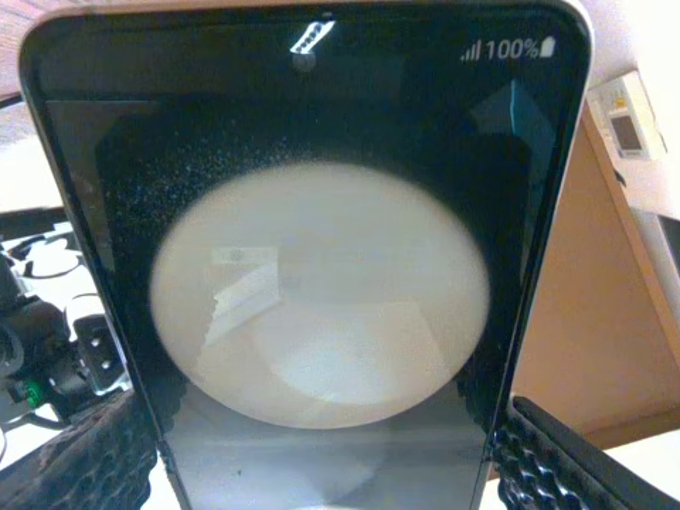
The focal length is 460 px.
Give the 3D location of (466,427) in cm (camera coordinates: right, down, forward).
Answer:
(2.5, 3.4, 9.0)

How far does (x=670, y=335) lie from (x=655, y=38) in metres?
0.59

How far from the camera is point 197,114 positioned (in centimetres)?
6.1

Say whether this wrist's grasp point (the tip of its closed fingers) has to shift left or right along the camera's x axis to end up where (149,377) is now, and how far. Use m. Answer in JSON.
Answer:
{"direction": "left", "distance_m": 0.033}

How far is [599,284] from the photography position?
0.87 metres

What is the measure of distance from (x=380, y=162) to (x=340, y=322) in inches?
1.09

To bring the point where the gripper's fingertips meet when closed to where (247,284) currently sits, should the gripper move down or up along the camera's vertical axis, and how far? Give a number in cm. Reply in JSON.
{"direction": "up", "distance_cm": 2.9}

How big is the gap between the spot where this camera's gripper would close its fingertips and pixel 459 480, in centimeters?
3.2

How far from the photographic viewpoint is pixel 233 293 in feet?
0.24

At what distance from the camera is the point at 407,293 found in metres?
0.07

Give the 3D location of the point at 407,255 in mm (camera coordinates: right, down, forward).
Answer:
(10, 0, 71)

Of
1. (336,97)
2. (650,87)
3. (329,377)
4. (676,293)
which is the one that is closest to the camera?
(336,97)

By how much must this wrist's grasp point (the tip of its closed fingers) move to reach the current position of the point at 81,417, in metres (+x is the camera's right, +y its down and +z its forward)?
(-0.274, 0.139, 0.388)

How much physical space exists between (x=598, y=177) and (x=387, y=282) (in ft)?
3.01

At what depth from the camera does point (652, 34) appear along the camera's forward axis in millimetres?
531

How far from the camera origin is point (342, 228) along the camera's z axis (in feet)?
0.23

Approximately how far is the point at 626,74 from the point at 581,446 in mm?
700

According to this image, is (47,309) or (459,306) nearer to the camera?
(459,306)

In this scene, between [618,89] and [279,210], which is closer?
[279,210]

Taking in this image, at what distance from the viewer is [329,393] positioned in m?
0.08

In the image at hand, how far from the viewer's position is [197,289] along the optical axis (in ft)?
0.24

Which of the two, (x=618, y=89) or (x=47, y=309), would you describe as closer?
(x=47, y=309)

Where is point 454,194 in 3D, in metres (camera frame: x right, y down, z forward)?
(0.016, -0.009, 0.066)

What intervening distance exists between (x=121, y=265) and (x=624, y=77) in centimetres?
73.0

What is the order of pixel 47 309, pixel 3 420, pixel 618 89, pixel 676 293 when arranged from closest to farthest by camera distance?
1. pixel 3 420
2. pixel 47 309
3. pixel 618 89
4. pixel 676 293

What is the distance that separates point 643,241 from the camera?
0.85 metres

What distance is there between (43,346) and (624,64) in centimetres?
80.3
